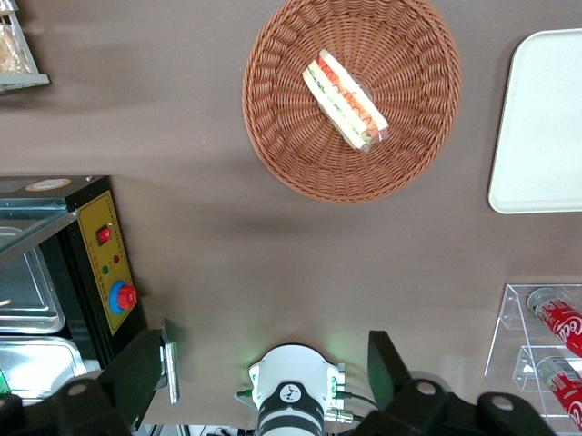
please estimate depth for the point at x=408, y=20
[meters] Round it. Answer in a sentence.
The distance between the lens and the point at x=408, y=20 is 0.45 meters.
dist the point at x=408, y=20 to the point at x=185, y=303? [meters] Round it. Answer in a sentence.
The straight-line distance between the point at x=408, y=20 and the point at x=185, y=303 is 0.61 meters.
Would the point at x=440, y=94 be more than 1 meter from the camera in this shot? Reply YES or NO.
NO
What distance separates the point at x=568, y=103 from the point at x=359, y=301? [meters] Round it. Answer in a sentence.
The segment joining the point at x=568, y=103 and the point at x=359, y=301 has a length of 0.45 meters.
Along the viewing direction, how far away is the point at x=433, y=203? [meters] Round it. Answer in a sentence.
The distance from the camera to the point at x=433, y=203 is 0.59 meters.
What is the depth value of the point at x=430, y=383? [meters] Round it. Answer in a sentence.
The point at x=430, y=383 is at a depth of 0.10 meters.
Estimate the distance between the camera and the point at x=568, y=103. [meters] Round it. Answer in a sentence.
The distance from the camera to the point at x=568, y=103 is 0.51 meters.
